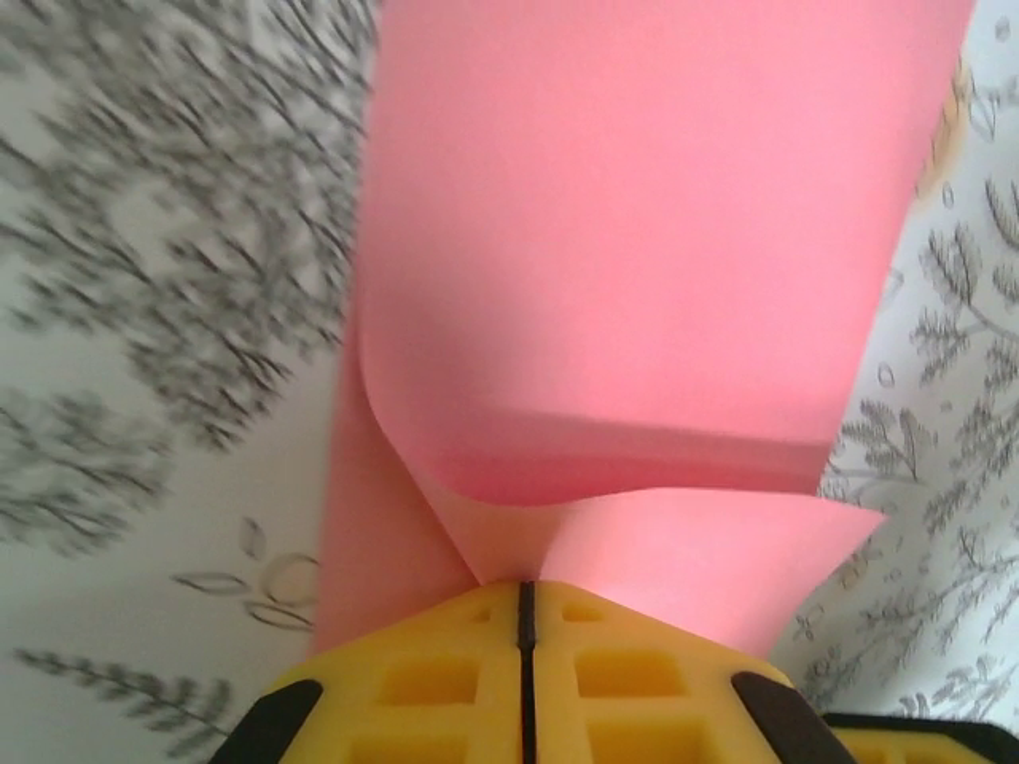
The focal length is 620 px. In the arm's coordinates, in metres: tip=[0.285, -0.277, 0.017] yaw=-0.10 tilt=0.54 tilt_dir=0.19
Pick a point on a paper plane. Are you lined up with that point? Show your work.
Paper plane: pixel (639, 237)
Where the gripper would land: (516, 598)
Error right in the picture ≈ 0.019 m
Error up in the picture ≈ 0.053 m
Picture right, in the arm's axes = (cos(yaw), sin(yaw)) = (cos(-0.10), sin(-0.10)) = (0.995, -0.100)
Picture up, in the arm's axes = (-sin(yaw), cos(yaw)) = (0.100, 0.995)
Move = error right × picture right + error up × picture up = 0.019 × (0.995, -0.100) + 0.053 × (0.100, 0.995) = (0.024, 0.051) m
Goal = tip + move = (0.285, -0.277) + (0.024, 0.051) = (0.309, -0.226) m
Length of the move = √(0.024² + 0.051²) = 0.056 m
Lined up (within 0.02 m)? 0.056 ≥ 0.02, so no
